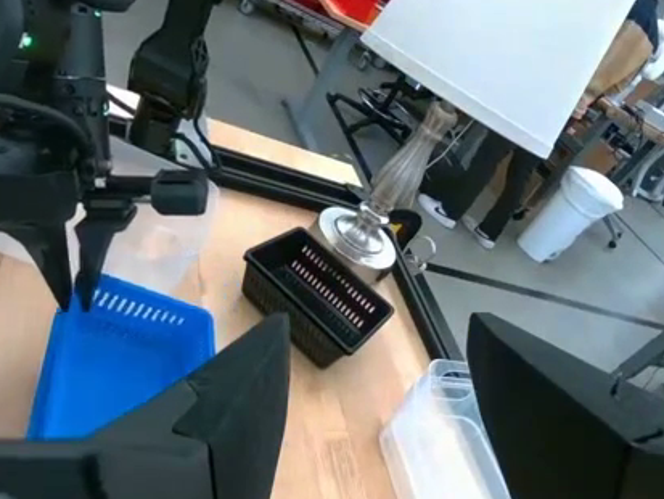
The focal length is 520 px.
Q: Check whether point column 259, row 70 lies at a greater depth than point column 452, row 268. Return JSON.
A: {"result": true}
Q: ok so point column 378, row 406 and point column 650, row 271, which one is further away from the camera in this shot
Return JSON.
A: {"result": "point column 650, row 271"}
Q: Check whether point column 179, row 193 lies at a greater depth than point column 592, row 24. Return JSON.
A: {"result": false}
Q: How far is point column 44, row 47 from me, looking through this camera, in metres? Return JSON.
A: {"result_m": 0.259}
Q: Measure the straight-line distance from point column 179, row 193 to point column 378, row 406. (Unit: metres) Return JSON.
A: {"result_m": 0.345}
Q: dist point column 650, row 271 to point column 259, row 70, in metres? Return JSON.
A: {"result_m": 3.466}
